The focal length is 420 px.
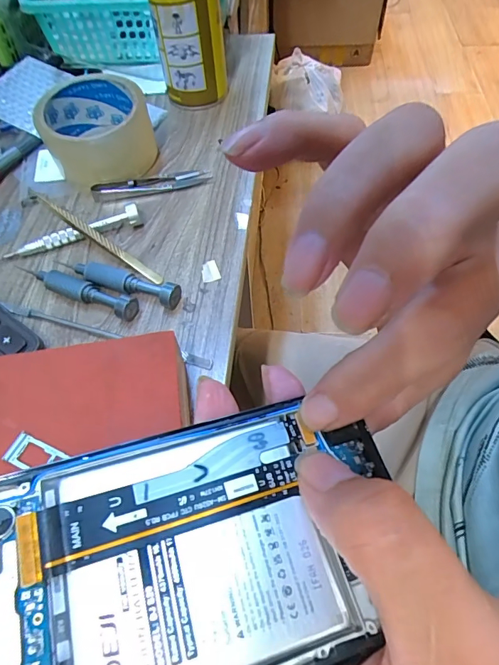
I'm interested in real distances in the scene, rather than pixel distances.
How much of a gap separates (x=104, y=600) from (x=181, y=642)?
2.3 centimetres

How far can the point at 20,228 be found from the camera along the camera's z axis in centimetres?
35.6

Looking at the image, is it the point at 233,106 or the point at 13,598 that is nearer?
the point at 13,598

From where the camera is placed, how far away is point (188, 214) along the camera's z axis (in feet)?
1.178

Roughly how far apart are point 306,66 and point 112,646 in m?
1.728

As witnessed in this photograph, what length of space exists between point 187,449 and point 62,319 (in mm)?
209

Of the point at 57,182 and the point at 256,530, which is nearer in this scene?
the point at 256,530

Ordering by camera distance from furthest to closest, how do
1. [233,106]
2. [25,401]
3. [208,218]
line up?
[233,106]
[208,218]
[25,401]

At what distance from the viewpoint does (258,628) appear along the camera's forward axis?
111 mm

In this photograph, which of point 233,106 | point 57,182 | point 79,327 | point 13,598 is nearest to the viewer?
point 13,598

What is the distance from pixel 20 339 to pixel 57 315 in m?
0.031

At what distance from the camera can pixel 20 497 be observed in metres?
0.124

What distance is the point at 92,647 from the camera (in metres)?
0.106

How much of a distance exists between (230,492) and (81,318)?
0.218 metres

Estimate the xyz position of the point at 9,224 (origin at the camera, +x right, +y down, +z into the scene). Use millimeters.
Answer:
(-204, -92, 357)

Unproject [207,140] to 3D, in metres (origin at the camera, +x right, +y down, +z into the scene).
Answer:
(-0.041, -0.188, 0.410)

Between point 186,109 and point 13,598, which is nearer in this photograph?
point 13,598

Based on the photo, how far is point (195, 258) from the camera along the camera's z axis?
33.2cm

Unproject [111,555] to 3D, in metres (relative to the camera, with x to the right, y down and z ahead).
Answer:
(-0.038, 0.062, 0.116)

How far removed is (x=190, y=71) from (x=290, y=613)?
0.452 meters

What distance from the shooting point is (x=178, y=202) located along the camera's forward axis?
368 mm

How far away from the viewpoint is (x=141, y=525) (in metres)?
0.120

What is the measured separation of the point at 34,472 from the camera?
126 millimetres
